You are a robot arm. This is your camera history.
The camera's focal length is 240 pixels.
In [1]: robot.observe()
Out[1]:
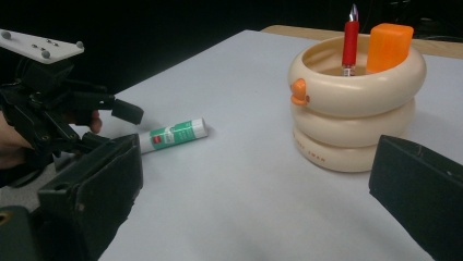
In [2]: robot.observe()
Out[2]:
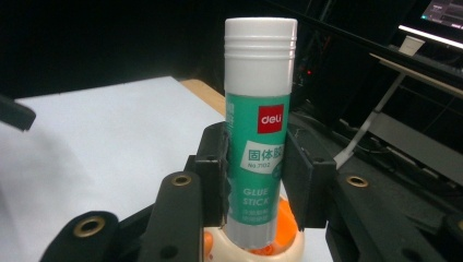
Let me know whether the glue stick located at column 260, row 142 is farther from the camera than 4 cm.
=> Yes.
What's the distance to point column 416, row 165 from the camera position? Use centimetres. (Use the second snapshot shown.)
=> 182 cm.
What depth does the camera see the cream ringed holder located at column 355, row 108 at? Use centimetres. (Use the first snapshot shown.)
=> 17 cm.
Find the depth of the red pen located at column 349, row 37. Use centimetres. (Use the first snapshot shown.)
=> 21 cm.
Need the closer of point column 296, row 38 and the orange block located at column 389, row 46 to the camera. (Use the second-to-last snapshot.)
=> The orange block located at column 389, row 46.
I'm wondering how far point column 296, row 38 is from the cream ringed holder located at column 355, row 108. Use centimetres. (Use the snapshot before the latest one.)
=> 38 cm.
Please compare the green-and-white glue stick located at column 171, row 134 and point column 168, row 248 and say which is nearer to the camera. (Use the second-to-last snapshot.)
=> Point column 168, row 248.
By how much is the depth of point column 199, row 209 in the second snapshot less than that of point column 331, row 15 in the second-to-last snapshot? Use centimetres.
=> 134 cm.
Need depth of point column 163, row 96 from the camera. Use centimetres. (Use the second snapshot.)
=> 52 cm.
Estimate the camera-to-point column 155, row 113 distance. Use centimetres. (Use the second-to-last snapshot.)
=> 39 cm.
